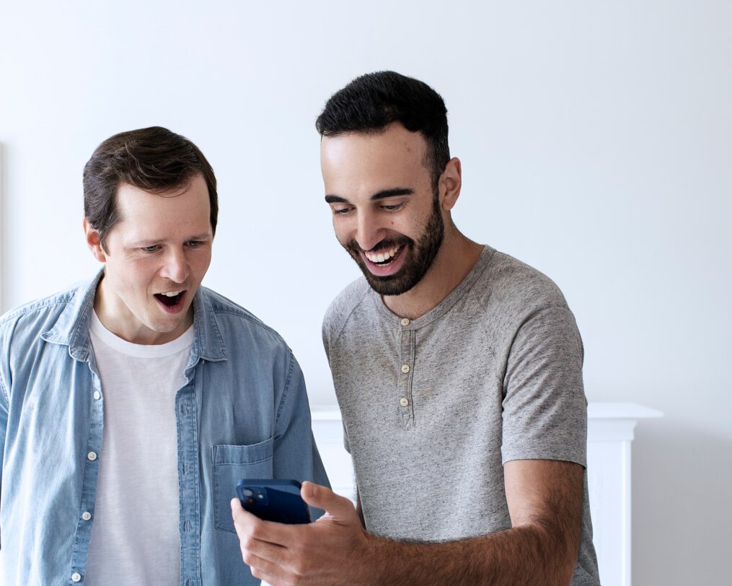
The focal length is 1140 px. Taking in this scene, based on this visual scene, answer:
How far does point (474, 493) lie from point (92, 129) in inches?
83.1

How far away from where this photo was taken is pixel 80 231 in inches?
126

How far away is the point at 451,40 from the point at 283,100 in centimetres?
51

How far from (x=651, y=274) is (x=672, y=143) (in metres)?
0.38

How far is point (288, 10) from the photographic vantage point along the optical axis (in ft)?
10.5

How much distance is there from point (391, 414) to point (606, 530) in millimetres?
1545

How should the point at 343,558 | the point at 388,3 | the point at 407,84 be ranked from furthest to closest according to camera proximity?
the point at 388,3
the point at 407,84
the point at 343,558

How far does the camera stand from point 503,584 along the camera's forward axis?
51.8 inches

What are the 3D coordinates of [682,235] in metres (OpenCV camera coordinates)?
(0.90, -0.16, 3.24)

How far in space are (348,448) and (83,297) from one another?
436 mm

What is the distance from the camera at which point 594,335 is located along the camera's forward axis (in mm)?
3254

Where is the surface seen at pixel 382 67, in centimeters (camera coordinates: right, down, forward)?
(5, -64, 318)

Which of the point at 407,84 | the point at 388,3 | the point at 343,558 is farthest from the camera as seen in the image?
the point at 388,3

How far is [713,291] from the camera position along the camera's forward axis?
3.25 metres

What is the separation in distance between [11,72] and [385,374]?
2.09m

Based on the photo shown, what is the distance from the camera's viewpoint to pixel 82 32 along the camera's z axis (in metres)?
3.22

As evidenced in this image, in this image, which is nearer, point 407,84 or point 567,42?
point 407,84

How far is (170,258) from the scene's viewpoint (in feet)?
4.99

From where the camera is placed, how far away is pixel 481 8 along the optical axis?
3211mm

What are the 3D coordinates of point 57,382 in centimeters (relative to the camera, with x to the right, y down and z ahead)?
(-43, 12, 158)

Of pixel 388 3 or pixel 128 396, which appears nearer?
pixel 128 396

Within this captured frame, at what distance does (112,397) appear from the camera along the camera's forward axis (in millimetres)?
1601
